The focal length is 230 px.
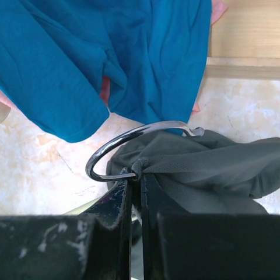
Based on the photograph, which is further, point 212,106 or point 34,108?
point 212,106

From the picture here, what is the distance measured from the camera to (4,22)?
178 millimetres

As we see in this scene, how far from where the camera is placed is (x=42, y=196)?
1.687ft

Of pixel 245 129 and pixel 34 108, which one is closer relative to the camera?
pixel 34 108

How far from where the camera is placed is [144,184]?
11.2 centimetres

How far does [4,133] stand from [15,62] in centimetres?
44.9

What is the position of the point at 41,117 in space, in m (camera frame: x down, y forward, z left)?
(-0.024, 0.236, 0.101)

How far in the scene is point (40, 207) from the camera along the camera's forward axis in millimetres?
511

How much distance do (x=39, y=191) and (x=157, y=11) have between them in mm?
451

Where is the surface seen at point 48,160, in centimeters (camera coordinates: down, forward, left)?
(4.6, 52.7, 21.0)

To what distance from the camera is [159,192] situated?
10.0 centimetres

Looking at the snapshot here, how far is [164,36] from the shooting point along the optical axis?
42.1 centimetres

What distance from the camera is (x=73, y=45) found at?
270mm

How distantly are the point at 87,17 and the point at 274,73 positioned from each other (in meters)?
0.33

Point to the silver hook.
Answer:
(133, 133)

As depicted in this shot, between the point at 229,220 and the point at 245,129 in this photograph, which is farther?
the point at 245,129

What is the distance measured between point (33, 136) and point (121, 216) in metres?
0.54

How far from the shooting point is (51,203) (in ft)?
1.66
